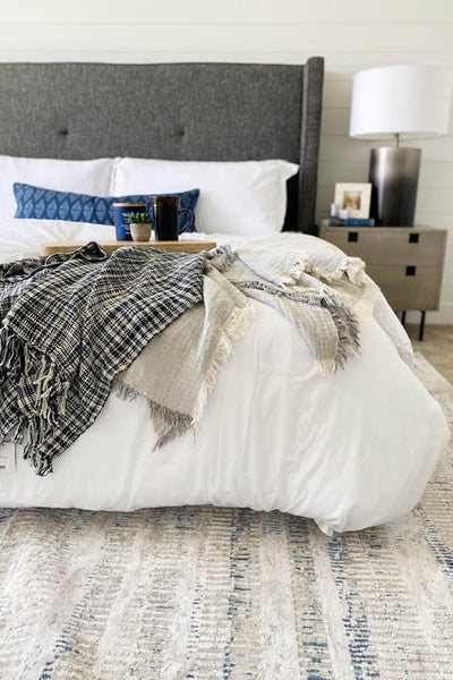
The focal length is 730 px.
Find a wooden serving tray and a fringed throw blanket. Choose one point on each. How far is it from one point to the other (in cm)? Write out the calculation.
Wooden serving tray: pixel (122, 245), depth ≈ 261.0 cm
Fringed throw blanket: pixel (230, 315), depth ≈ 210.2 cm
Difference across the image ≈ 46.9 cm
Depth difference = 261.0 - 210.2 = 50.8 cm
Distance = sqrt(difference across the image^2 + depth difference^2) = sqrt(46.9^2 + 50.8^2) = 69.1 cm
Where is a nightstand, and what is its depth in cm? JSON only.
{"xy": [398, 262], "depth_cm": 383.4}
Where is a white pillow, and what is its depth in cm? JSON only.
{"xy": [218, 187], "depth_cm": 359.9}
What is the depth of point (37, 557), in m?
2.096
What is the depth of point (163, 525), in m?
2.220
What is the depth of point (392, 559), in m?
2.117
